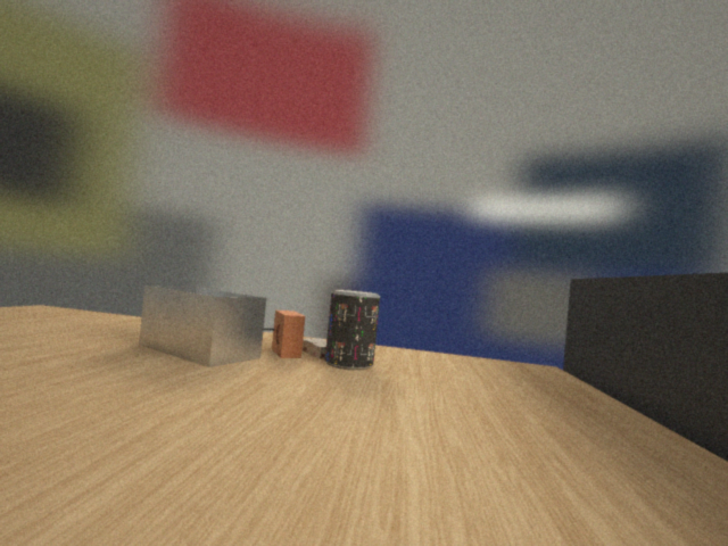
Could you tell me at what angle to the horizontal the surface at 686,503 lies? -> 0 degrees.
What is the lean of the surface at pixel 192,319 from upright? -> 0 degrees.
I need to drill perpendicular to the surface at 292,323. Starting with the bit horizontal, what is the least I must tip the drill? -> 0 degrees.
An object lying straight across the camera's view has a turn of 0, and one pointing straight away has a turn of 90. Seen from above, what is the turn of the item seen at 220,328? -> 31 degrees.
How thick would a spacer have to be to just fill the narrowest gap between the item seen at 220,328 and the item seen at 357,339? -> 9.4 cm.
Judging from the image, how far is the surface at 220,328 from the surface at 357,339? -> 18.4 cm.
